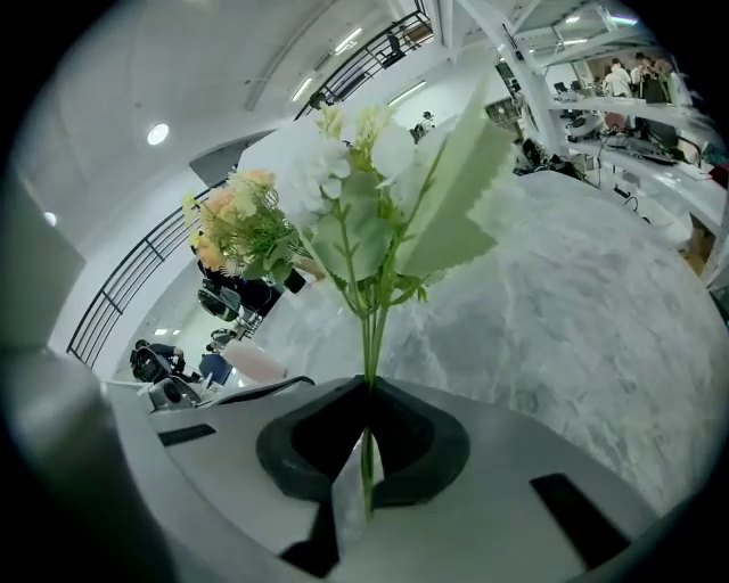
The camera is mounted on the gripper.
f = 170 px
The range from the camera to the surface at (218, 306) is 1.20 metres.
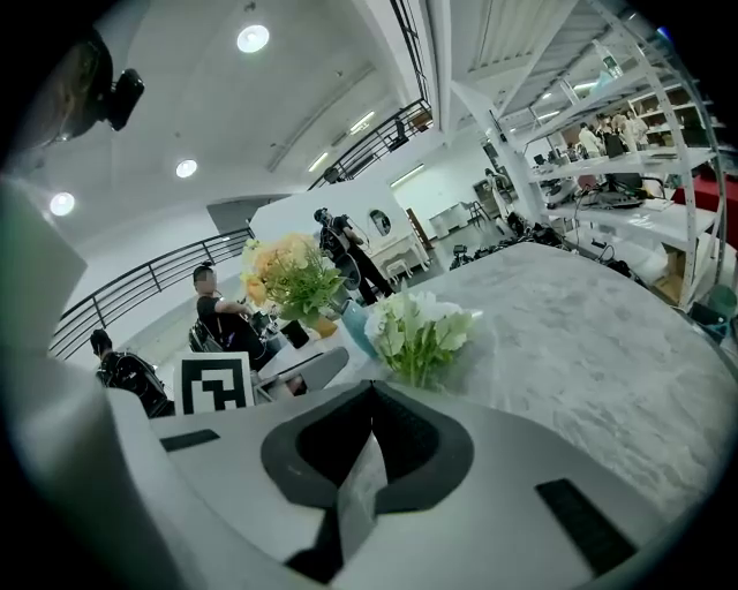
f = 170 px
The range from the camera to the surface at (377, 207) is 3.30 metres.
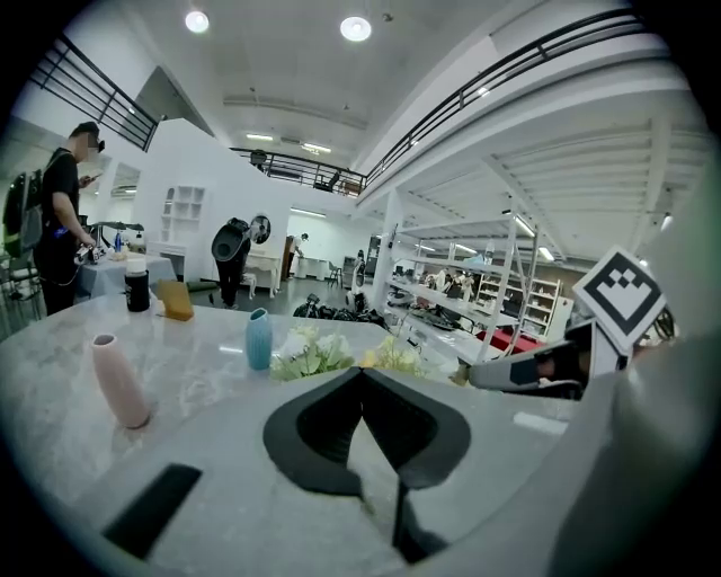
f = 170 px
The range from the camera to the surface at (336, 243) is 5.38 metres.
